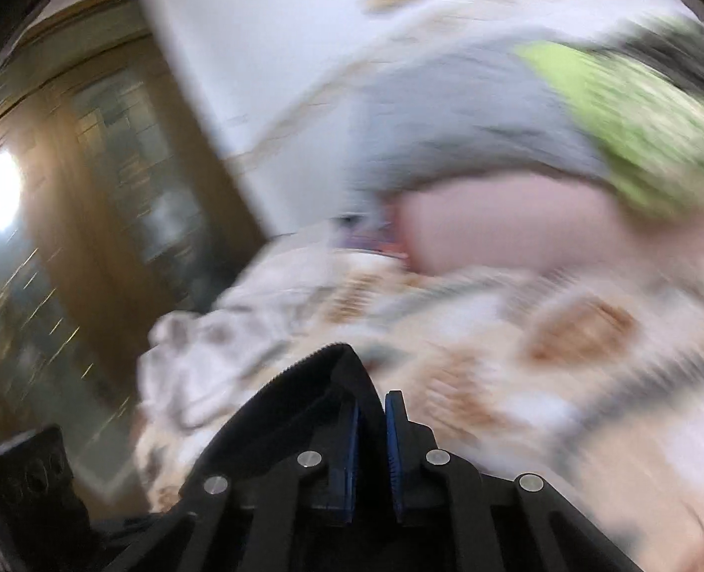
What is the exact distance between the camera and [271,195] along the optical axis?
1423mm

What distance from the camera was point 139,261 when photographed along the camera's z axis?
3.487 ft

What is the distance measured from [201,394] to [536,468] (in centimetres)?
51.8

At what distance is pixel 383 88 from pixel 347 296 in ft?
1.677

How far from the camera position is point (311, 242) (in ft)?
3.016

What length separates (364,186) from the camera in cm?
67.9

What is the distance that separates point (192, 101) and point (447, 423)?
1620 mm

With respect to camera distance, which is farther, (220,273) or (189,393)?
(220,273)

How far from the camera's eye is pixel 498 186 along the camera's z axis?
484 mm

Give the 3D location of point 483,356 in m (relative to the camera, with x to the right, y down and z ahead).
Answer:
(0.161, 0.084, 0.344)

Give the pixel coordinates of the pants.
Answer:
[283,410]

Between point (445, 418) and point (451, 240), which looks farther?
point (451, 240)

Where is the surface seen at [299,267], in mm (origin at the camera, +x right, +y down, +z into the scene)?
(-149, -54, 872)

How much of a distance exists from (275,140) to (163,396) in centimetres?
108.5

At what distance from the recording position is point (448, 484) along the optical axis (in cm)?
6.0

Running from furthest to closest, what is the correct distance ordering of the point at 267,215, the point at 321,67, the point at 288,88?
1. the point at 267,215
2. the point at 288,88
3. the point at 321,67

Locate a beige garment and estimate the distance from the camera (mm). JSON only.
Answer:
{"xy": [213, 360], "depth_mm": 514}

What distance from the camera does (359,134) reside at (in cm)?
66.9

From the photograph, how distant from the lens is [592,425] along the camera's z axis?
19.2 centimetres
